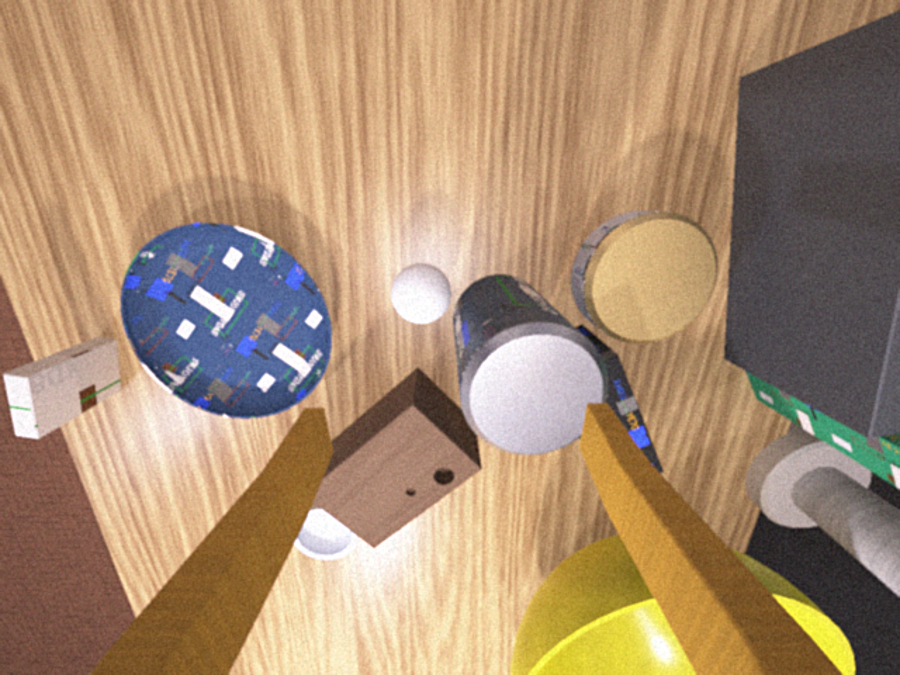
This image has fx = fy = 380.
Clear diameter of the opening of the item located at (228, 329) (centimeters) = 13.6 cm
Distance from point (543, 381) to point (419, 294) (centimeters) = 10.2 cm
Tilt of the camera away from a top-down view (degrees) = 20 deg
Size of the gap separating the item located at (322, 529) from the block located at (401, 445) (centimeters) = 3.3 cm
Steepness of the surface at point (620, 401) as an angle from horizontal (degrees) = 0 deg
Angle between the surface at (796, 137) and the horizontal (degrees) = 90 deg
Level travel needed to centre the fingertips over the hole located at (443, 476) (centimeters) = 9.6 cm
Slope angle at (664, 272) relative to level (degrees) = 0 deg
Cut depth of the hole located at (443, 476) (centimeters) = 1.4 cm
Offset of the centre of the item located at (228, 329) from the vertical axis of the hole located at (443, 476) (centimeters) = 17.3 cm
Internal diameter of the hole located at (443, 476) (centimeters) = 1.4 cm
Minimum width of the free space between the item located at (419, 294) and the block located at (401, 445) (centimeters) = 4.3 cm
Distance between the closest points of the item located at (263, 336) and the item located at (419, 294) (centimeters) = 4.5 cm
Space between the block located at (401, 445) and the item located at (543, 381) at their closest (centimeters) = 3.7 cm
